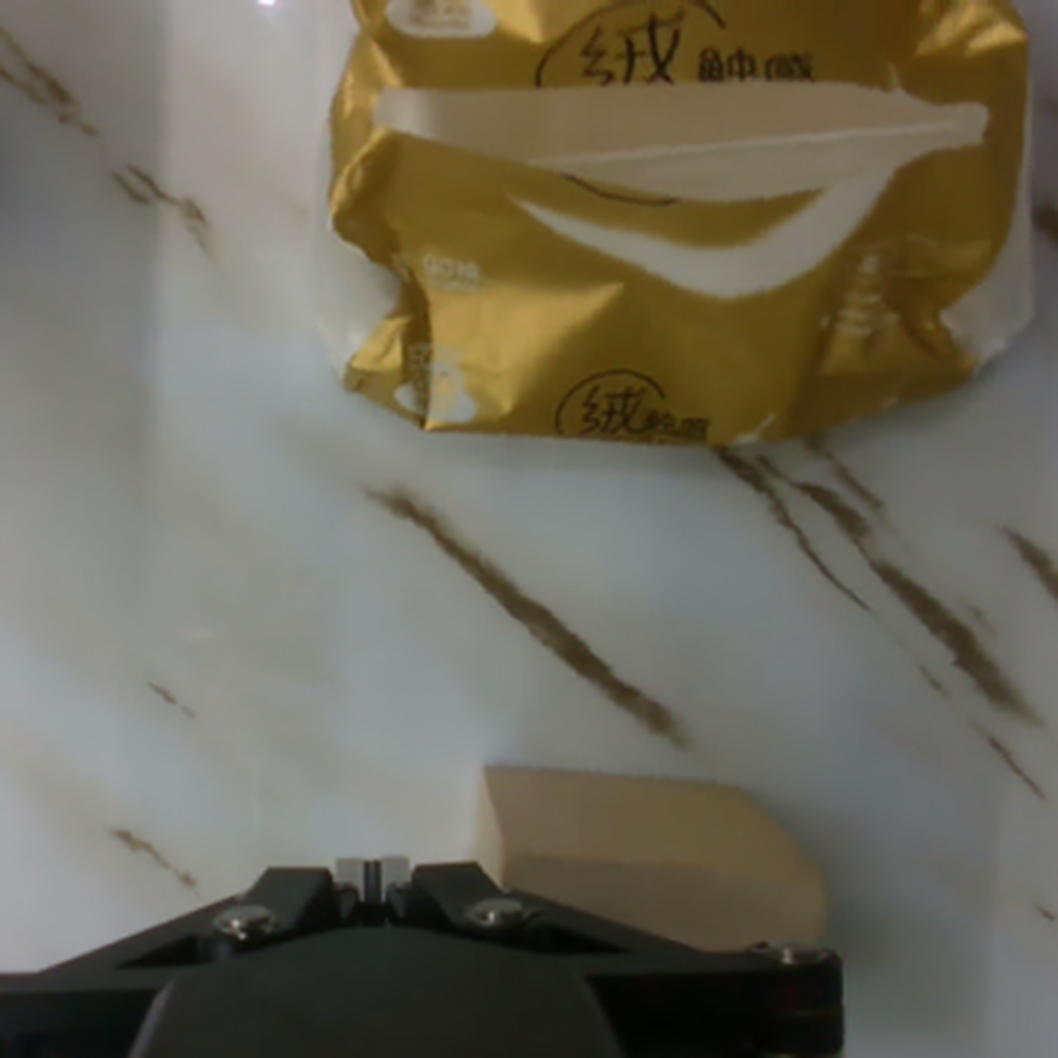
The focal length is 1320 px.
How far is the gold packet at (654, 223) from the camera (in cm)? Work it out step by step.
True size ≈ 12.9 cm
Opposite edges: (333, 223), (1027, 223)
Size in pixels = 1027 - 333 = 694 px
Depth = focal length * true size / size in pixels = 1320 * 12.9 / 694 = 24.5 cm
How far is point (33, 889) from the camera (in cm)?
30.0
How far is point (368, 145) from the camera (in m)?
0.234
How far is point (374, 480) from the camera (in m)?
0.293
